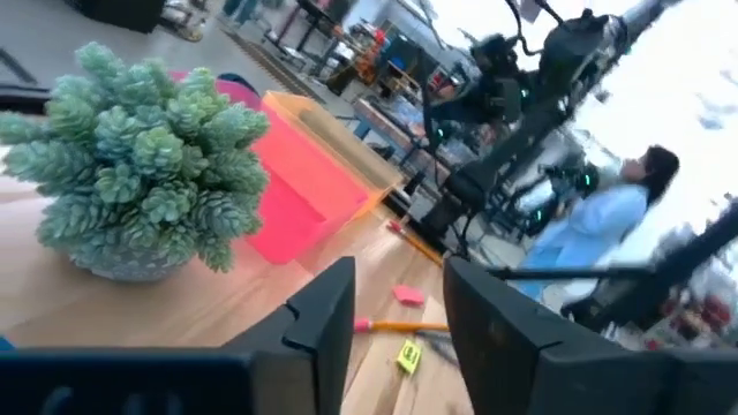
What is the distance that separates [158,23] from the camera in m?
3.430

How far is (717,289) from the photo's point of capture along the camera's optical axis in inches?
126.03

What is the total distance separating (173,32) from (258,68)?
103.8 centimetres

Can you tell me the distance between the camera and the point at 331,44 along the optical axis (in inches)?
194.14

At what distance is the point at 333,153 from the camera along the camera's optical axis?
27.61 inches

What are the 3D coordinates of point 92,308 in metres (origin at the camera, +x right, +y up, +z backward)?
(-0.173, -0.061, -0.230)

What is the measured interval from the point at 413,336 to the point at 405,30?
4.831 meters

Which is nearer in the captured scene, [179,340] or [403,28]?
[179,340]

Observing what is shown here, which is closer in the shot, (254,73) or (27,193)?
(27,193)

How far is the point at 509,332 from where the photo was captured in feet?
0.222

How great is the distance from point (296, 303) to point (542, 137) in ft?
1.876

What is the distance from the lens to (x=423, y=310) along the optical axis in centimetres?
50.4

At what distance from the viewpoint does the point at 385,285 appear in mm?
492

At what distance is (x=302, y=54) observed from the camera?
5084mm

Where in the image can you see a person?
(600, 219)

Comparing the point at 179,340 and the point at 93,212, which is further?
the point at 179,340

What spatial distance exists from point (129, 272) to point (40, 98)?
21.3 centimetres

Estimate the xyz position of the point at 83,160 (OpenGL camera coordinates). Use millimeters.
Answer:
(-140, 24, -180)
